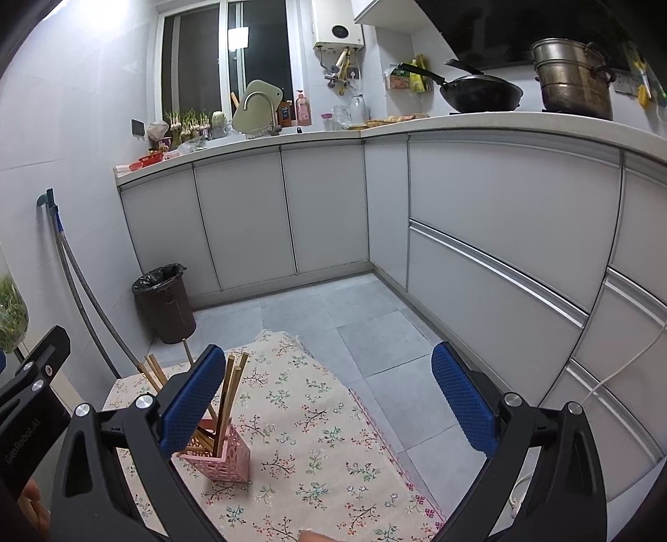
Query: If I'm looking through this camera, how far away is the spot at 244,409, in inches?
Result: 16.4 inches
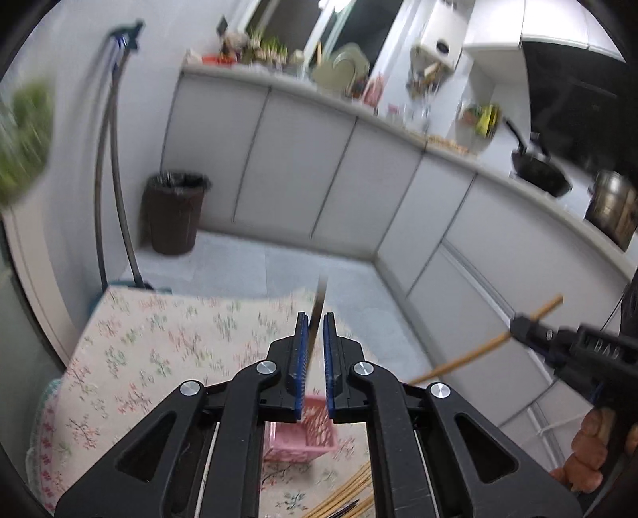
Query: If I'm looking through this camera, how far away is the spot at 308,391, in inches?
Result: 14.2 inches
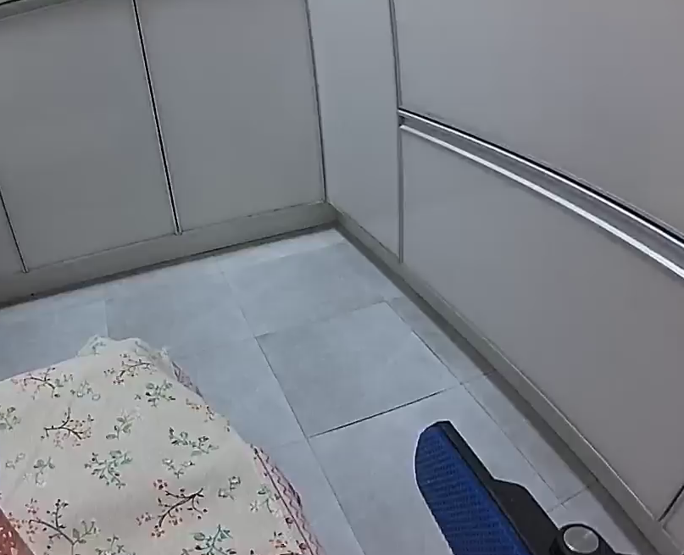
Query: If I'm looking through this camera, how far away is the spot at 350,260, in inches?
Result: 51.8 inches
